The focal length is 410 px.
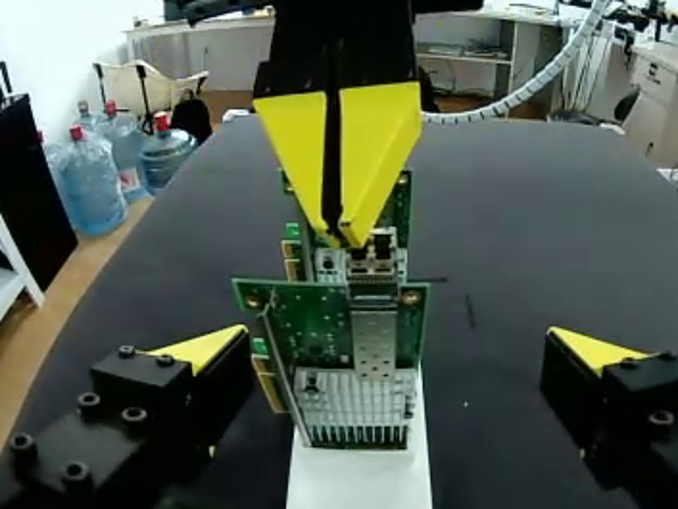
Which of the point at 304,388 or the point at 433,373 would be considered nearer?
the point at 304,388

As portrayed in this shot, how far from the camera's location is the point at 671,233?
35.0 centimetres

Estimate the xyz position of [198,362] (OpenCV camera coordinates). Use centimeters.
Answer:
(-3.4, 2.6, 9.1)

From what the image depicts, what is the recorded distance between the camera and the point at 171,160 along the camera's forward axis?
1472mm

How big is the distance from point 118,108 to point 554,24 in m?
2.58

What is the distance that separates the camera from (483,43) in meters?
2.43

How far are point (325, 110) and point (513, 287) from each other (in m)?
0.28

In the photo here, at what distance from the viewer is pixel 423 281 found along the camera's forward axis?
0.34 m

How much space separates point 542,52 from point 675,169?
1.36 m

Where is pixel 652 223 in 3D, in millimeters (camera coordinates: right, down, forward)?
(359, -21, 366)

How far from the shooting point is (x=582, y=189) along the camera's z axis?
43.1 centimetres

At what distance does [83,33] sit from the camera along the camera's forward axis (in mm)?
1789

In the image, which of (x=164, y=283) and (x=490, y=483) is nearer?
(x=490, y=483)

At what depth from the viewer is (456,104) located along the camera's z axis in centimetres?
267.8

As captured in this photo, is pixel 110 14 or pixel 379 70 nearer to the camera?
pixel 379 70

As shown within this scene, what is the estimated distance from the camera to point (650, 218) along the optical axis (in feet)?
1.23

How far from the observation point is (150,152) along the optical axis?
1.47 meters

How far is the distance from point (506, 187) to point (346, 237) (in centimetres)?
39.8

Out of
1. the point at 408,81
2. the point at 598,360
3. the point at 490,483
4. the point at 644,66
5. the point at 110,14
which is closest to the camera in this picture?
the point at 598,360

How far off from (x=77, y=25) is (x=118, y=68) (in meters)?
0.54

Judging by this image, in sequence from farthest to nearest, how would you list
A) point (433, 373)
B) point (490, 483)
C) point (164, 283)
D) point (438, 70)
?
point (438, 70), point (164, 283), point (433, 373), point (490, 483)

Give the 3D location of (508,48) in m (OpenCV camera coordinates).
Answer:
(1.126, -1.370, 2.293)

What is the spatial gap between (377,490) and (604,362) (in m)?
0.17
